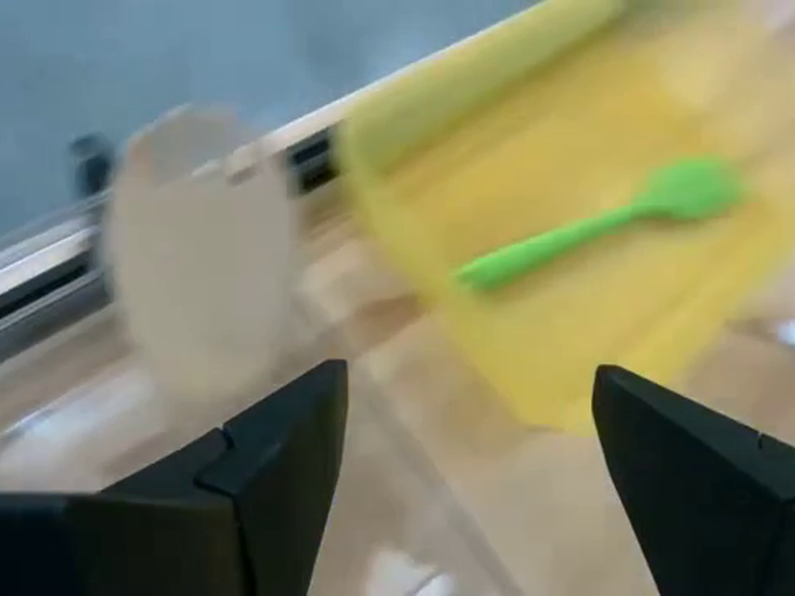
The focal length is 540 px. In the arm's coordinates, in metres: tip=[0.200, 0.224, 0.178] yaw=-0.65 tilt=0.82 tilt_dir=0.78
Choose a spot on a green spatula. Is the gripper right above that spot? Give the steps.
Green spatula: pixel (689, 191)
Spot straight below the gripper: (392, 495)
Error right in the image ≈ 0.183 m
Error up in the image ≈ 0.184 m
Image right, in the arm's axes = (cos(yaw), sin(yaw)) = (cos(-0.65), sin(-0.65)) = (0.796, -0.605)
Image up, in the arm's axes = (-sin(yaw), cos(yaw)) = (0.605, 0.796)
Move = error right × image right + error up × image up = 0.183 × (0.796, -0.605) + 0.184 × (0.605, 0.796) = (0.257, 0.036) m
New position = tip + move = (0.200, 0.224) + (0.257, 0.036) = (0.457, 0.260) m
Length of the move = √(0.257² + 0.036²) = 0.260 m
Lined up (within 0.02 m)? 0.260 ≥ 0.02, so no
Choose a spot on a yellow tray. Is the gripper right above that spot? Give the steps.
Yellow tray: pixel (512, 139)
Spot straight below the gripper: (392, 495)
Error right in the image ≈ 0.069 m
Error up in the image ≈ 0.215 m
Image right, in the arm's axes = (cos(yaw), sin(yaw)) = (cos(-0.65), sin(-0.65)) = (0.796, -0.605)
Image up, in the arm's axes = (-sin(yaw), cos(yaw)) = (0.605, 0.796)
Move = error right × image right + error up × image up = 0.069 × (0.796, -0.605) + 0.215 × (0.605, 0.796) = (0.185, 0.129) m
New position = tip + move = (0.200, 0.224) + (0.185, 0.129) = (0.385, 0.353) m
Length of the move = √(0.185² + 0.129²) = 0.226 m
Lined up (within 0.02 m)? 0.226 ≥ 0.02, so no
